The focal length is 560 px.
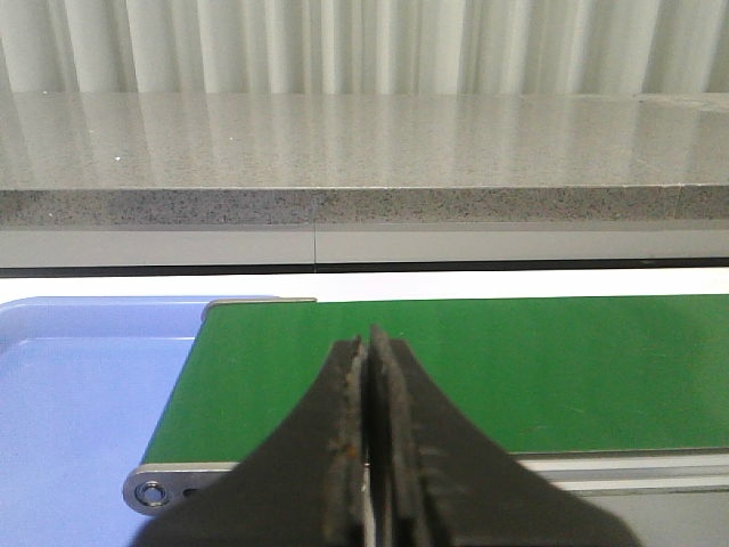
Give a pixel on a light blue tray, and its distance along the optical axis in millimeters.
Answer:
(81, 400), 403 millimeters

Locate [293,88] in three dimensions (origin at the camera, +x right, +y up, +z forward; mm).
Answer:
(-141, 312, 1094)

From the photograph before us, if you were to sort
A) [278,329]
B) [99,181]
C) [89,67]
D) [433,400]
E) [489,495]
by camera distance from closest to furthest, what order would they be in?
[489,495], [433,400], [278,329], [99,181], [89,67]

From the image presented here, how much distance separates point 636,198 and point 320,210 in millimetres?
321

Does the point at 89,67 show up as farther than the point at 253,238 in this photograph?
Yes

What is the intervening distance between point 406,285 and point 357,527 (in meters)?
0.50

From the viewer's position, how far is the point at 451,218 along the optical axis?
577mm

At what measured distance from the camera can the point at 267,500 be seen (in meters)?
0.06

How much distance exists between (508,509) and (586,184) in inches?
21.83

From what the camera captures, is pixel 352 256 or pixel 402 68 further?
pixel 402 68

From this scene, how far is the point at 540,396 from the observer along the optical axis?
307 millimetres

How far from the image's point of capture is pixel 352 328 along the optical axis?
1.217 ft

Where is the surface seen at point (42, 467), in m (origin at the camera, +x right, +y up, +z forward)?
(-0.198, -0.134, 0.344)

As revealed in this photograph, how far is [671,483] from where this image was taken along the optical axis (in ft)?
0.90

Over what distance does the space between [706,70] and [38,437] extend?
1177 mm

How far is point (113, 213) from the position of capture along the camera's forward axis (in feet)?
1.85

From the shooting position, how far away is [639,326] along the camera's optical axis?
368mm

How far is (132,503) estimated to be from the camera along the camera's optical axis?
0.861ft
